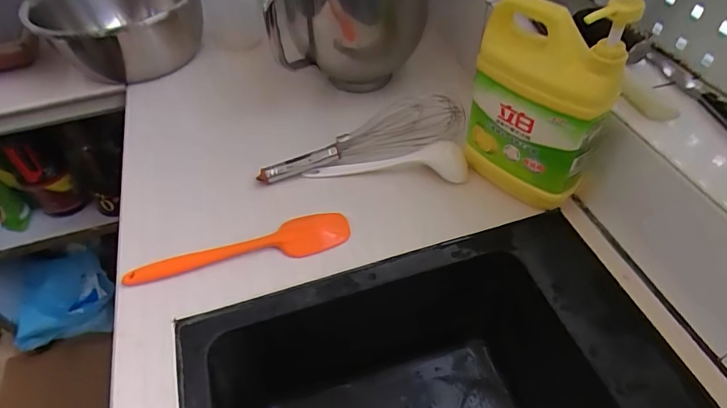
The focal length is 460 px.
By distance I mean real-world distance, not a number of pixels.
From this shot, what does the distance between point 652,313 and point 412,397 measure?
1.014ft

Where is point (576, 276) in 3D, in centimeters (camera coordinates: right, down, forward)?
(23.7, 8.1, 50.8)

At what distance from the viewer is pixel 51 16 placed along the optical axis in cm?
87.3

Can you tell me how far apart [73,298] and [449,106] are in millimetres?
1323

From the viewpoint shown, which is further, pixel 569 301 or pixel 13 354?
pixel 13 354

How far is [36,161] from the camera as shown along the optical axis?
45.83 inches

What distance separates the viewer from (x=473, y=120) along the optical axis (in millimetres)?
564

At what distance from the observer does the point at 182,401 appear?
442mm

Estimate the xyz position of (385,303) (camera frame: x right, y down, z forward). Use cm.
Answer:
(2.5, 11.5, 52.9)

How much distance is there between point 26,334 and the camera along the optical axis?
134.6 cm

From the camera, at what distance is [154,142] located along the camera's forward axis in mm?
870

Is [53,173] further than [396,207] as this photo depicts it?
Yes

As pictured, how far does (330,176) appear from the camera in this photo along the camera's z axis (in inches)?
25.48

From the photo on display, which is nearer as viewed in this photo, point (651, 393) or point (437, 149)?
point (651, 393)

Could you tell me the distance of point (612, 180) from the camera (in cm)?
53.1

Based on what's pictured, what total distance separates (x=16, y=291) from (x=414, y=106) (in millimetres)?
1390

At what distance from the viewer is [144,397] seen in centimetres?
48.1

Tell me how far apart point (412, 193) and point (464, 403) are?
0.29 m

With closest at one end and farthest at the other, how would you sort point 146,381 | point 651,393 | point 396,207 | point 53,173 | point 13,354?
point 651,393, point 146,381, point 396,207, point 53,173, point 13,354

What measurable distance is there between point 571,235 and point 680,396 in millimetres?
194

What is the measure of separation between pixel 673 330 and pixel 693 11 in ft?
1.17

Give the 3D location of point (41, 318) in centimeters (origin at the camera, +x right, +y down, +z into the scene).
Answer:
(-96.2, 34.2, 135.6)

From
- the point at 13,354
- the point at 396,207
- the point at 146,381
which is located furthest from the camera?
the point at 13,354
